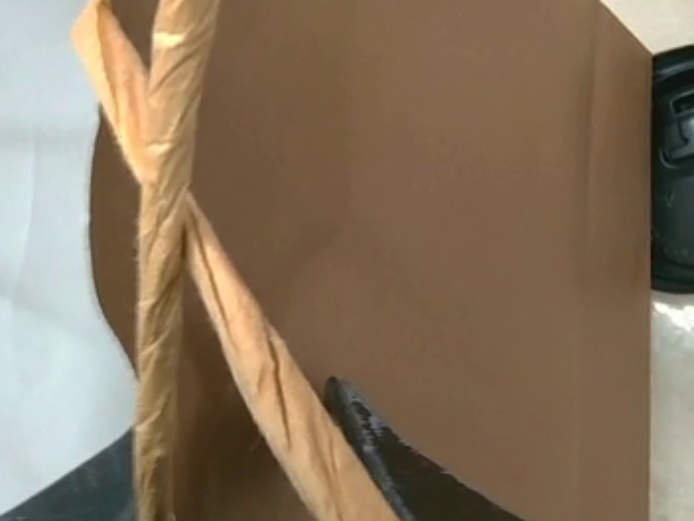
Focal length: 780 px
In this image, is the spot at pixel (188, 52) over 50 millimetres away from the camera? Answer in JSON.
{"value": true}
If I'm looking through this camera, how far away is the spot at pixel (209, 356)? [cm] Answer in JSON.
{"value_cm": 10.6}
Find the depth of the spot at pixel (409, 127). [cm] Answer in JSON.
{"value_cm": 17.1}
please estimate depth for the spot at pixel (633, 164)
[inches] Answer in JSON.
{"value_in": 11.9}
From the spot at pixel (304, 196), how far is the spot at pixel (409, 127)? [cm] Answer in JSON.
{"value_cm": 4.2}
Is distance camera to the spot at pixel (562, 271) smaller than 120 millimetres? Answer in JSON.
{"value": false}
